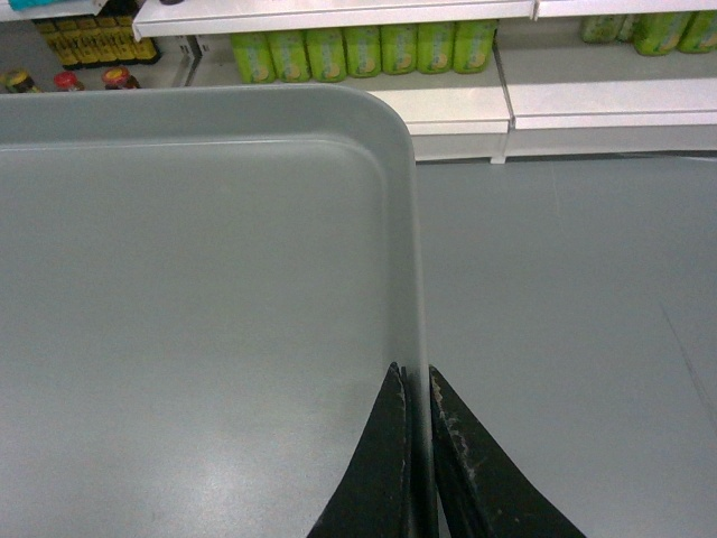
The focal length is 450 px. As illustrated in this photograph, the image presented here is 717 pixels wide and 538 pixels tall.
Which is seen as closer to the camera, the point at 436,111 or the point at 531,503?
the point at 531,503

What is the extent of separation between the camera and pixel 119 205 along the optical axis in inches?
5.63

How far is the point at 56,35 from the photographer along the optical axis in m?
1.322

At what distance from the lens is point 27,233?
13.8cm

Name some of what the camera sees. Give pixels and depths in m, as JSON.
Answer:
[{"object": "tray", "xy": [203, 315], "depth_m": 0.120}]

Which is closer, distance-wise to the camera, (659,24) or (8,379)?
(8,379)

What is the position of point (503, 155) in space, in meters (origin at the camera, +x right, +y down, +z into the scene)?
(0.378, -0.339, 1.252)

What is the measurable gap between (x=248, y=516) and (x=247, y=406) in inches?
0.93

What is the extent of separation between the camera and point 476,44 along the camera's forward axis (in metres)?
1.173

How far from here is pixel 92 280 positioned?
0.129m

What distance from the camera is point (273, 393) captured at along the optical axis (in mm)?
105

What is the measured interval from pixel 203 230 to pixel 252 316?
36 mm

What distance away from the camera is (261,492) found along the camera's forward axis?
0.304ft

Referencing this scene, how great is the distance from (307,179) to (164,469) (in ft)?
0.293

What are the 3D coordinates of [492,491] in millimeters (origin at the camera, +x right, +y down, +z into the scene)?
(18, 31, 64)

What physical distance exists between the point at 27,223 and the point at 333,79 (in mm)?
1167

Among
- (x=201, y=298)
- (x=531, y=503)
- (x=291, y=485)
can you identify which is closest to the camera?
(x=531, y=503)

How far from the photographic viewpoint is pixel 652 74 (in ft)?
3.923
